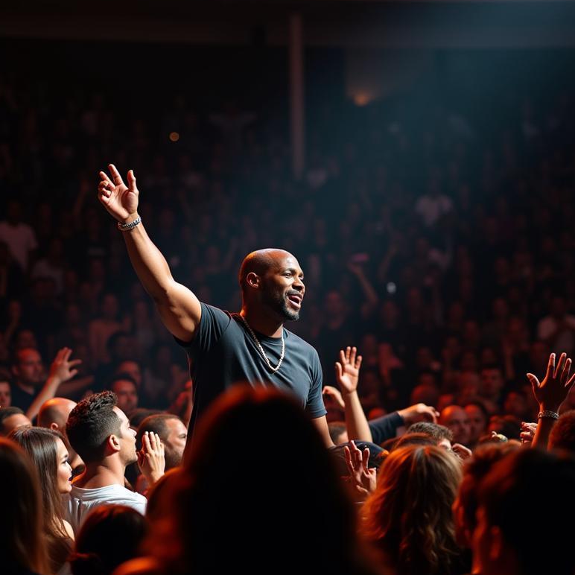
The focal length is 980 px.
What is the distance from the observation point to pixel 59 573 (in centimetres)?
290

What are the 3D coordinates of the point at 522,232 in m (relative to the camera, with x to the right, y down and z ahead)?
(2.58, -0.61, 10.70)

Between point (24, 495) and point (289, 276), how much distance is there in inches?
80.4

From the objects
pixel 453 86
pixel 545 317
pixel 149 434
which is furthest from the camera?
pixel 453 86

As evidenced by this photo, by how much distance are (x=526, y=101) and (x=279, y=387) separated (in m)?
10.5

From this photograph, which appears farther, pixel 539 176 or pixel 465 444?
pixel 539 176

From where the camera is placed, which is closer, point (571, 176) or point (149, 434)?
point (149, 434)

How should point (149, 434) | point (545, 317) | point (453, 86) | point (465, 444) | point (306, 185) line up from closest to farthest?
point (149, 434)
point (465, 444)
point (545, 317)
point (306, 185)
point (453, 86)

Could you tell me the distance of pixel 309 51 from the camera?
13.4m

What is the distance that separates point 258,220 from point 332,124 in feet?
10.4

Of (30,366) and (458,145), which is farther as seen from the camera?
(458,145)

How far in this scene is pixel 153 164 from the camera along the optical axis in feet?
36.6

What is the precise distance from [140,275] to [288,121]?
978cm

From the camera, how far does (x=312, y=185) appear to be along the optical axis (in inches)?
450

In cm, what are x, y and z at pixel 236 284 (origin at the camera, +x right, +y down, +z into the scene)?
(-50, -2, 951)

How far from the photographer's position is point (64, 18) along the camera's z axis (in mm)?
12548

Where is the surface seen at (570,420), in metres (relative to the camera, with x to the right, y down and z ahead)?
(0.85, 0.40, 2.91)

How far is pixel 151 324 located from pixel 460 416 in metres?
3.78

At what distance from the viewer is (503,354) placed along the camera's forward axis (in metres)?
8.86

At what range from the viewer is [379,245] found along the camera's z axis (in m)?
10.5

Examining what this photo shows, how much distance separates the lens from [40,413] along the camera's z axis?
482cm

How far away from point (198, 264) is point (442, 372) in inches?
106

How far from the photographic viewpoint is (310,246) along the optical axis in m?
10.2
